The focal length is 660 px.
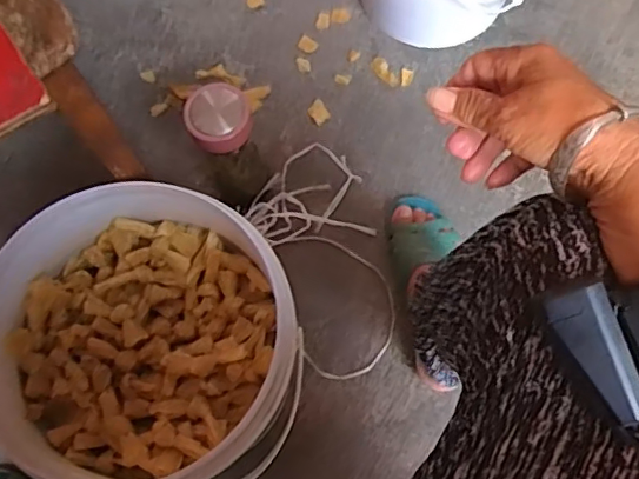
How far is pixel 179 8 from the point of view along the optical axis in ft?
3.092

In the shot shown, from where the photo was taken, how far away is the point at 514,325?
35.9 cm

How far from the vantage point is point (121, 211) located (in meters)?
0.607

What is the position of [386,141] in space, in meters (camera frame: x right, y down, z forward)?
(0.088, -0.127, 0.864)

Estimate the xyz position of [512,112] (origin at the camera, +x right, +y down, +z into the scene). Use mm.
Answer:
(102, -67, 350)

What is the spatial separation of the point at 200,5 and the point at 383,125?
0.314 m

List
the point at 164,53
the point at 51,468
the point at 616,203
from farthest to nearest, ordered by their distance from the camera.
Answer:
the point at 164,53 > the point at 51,468 > the point at 616,203

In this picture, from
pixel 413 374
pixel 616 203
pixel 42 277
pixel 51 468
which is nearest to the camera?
pixel 616 203

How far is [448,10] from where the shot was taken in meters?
0.790

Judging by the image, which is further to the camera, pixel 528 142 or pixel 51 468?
pixel 51 468

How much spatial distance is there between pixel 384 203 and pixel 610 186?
52.0cm

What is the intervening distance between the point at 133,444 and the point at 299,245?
33.7 cm

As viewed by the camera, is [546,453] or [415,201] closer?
[546,453]

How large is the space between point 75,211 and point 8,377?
152mm

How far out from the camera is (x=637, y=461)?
0.332 metres

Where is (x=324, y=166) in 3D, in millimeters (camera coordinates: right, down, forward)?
(6, -93, 848)

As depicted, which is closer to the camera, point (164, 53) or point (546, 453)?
point (546, 453)

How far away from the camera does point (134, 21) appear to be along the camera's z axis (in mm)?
937

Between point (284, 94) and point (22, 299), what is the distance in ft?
1.448

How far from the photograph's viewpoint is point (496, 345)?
1.217 feet

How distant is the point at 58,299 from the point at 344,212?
35.9 cm

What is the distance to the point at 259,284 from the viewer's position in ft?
2.028

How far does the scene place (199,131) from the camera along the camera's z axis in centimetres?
67.1
